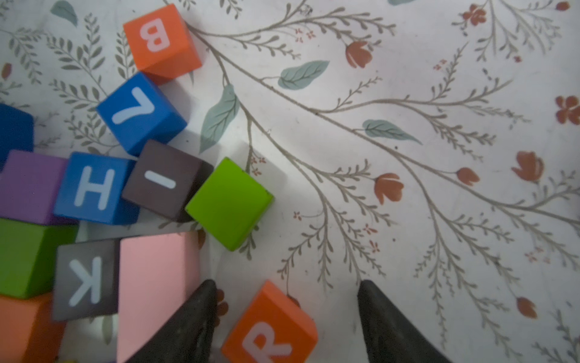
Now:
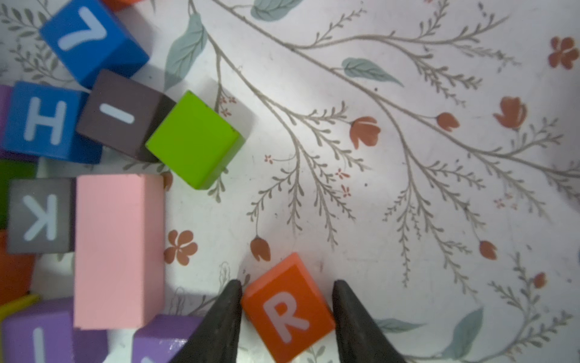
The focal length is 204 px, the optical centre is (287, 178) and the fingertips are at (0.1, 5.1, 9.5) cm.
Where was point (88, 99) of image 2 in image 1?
[134, 166]
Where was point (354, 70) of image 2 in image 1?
[374, 130]
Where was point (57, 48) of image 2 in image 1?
[110, 122]
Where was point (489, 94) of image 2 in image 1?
[505, 149]
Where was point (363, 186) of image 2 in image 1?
[391, 241]
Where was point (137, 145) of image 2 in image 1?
[178, 208]
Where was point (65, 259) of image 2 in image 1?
[95, 323]
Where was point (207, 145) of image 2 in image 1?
[243, 208]
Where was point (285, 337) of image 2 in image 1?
out of view
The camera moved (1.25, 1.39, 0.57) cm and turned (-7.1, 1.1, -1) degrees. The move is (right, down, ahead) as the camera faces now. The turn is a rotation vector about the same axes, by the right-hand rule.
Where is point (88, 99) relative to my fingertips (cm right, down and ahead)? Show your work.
Same point in image 1: (134, 166)
Lens distortion: small, but non-square pixels can throw off triangulation
Depth by eye ≈ 8.9 cm
Right of the camera ≈ -8.7 cm
Down from the camera ≈ -3.2 cm
From the fingertips = (right, down, depth) - fingertips = (-8.7, -3.2, 8.9) - (0.1, 5.1, 9.5) = (-8.8, -8.3, -0.6) cm
Would the fingertips close on that exact spot? no
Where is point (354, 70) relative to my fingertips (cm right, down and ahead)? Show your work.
Same point in image 1: (374, 130)
Lens distortion: small, but non-square pixels can throw off triangulation
Depth by eye ≈ 10.4 cm
Right of the camera ≈ 3.5 cm
Down from the camera ≈ -5.2 cm
From the fingertips = (right, down, depth) - fingertips = (3.5, -5.2, 10.4) - (0.1, 5.1, 9.5) = (3.4, -10.3, 0.9) cm
Would the fingertips close on that exact spot? no
